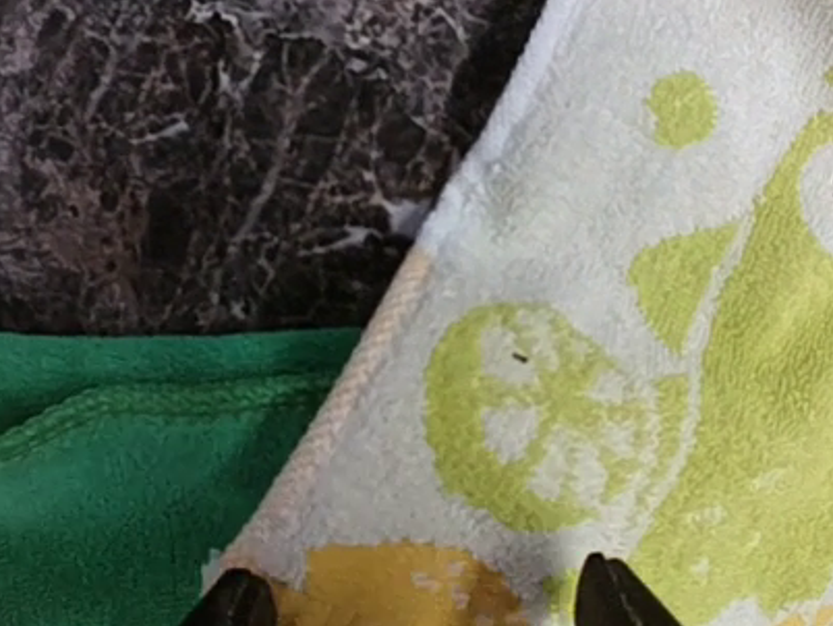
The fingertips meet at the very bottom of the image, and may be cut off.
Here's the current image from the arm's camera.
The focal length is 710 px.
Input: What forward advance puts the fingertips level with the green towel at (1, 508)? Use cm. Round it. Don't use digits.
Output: One centimetre
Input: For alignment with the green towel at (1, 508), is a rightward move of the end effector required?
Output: No
